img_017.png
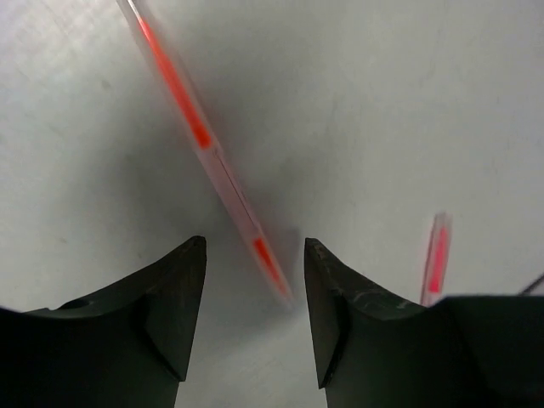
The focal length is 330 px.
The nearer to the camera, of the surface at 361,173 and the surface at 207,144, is the surface at 207,144.
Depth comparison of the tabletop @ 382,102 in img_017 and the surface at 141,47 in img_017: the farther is the tabletop @ 382,102 in img_017.
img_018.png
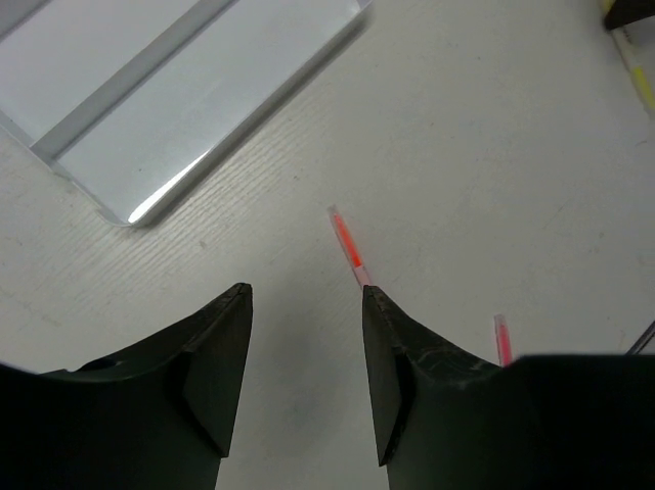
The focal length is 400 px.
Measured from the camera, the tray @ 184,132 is 30.2 centimeters away.
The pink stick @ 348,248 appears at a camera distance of 32.9 centimeters.
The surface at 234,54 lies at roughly 30.9 centimeters from the camera.
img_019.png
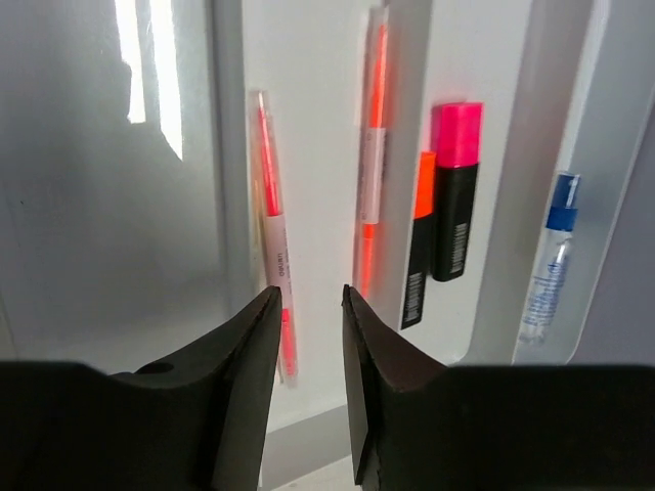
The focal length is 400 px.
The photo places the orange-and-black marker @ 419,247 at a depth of 22.4 centimeters.
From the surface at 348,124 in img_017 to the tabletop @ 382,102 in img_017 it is 1.8 centimeters.
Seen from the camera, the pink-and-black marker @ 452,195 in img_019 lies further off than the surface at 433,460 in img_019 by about 18.2 centimeters.
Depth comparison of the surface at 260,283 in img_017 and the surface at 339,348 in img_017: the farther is the surface at 260,283 in img_017.
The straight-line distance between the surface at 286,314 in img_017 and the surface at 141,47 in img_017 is 14.9 centimeters.
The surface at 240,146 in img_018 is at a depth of 31.3 centimeters.
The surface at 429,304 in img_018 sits 34.8 centimeters from the camera.
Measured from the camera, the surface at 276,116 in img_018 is 31.9 centimeters away.
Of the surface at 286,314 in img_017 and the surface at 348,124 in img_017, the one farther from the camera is the surface at 286,314 in img_017.
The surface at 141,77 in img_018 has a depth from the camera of 29.4 centimeters.
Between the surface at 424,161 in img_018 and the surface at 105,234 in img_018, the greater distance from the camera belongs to the surface at 424,161 in img_018.
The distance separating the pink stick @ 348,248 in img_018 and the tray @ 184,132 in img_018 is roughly 15.5 centimeters.
